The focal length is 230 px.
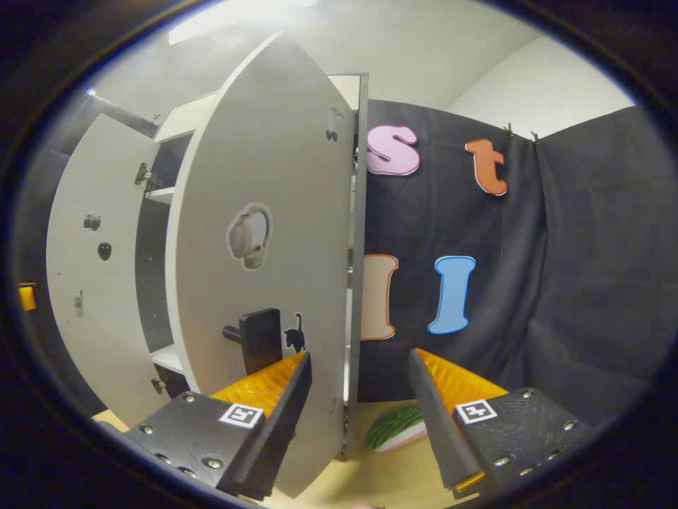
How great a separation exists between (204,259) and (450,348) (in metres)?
0.84

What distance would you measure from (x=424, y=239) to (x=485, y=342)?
0.52 m

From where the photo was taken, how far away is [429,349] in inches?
27.14

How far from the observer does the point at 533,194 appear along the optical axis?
645 millimetres

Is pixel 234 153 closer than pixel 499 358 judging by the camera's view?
Yes

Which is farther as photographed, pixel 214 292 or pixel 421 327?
pixel 421 327

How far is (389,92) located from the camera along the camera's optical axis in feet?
5.14

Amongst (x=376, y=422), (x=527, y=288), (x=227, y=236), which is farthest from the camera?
(x=527, y=288)

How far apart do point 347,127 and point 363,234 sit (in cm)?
19.8

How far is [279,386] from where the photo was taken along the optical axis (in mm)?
91

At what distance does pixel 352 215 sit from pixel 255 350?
0.26 metres

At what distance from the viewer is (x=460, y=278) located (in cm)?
67.4

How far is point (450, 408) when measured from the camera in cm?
6.2

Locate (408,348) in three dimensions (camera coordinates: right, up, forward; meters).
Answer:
(0.235, -0.370, 0.692)

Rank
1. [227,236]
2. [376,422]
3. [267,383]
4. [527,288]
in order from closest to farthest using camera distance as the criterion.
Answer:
1. [267,383]
2. [227,236]
3. [376,422]
4. [527,288]

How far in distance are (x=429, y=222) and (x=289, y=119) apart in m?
0.61

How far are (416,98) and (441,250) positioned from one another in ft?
6.42

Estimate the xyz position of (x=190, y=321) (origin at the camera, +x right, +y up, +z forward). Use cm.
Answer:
(-6.9, -3.4, 8.4)

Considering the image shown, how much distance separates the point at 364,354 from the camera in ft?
2.28

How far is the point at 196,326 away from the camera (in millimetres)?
87

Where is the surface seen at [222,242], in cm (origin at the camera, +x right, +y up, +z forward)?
(-6.3, 0.8, 11.0)

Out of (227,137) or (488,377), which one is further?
(488,377)

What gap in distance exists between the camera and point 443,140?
674 mm
